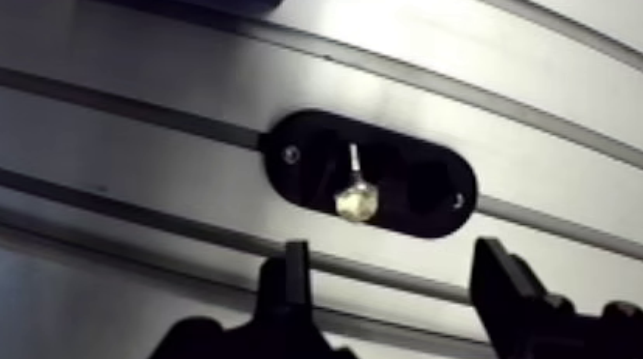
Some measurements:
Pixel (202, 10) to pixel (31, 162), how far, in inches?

approx. 4 inches

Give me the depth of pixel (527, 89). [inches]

approx. 11 inches

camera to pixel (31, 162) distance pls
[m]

approx. 0.27 metres

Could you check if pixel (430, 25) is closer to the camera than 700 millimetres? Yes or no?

yes

